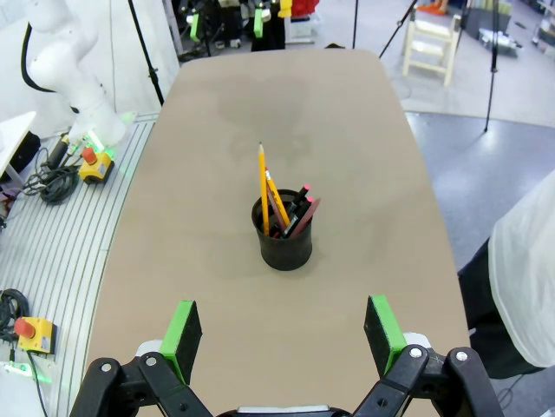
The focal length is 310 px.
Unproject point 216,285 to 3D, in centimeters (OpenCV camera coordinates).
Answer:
(-9.6, 10.4, 47.7)

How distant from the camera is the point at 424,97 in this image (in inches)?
87.22

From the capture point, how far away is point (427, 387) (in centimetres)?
8.9

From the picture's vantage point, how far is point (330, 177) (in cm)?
57.9

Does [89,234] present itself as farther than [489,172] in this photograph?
No

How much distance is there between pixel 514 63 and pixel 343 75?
3489mm

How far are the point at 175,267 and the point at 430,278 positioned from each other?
0.41 meters

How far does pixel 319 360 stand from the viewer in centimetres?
40.2

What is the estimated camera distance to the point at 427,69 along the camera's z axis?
246.8 centimetres

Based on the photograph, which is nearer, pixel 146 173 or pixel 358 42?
pixel 146 173

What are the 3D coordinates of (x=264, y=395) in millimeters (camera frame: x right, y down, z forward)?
(-19, 239, 380)

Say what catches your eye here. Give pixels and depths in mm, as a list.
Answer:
- holder [285, 244]: 415 mm

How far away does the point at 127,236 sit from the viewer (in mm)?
541

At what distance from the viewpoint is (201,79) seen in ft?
2.67

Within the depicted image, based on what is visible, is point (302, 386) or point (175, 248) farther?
point (175, 248)

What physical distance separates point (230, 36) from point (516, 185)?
2772mm

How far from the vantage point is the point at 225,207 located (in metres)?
0.56

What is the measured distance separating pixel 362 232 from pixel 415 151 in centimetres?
23.7
